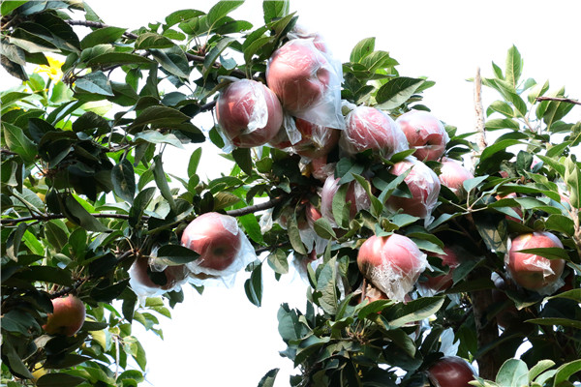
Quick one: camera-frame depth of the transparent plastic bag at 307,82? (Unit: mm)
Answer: 1236 mm.
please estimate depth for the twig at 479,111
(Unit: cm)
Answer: 155.7 cm.
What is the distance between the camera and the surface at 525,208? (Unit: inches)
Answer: 50.4 in.
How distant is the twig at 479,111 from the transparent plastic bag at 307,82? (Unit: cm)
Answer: 41.5 cm.
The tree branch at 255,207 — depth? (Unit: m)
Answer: 1.331 m.
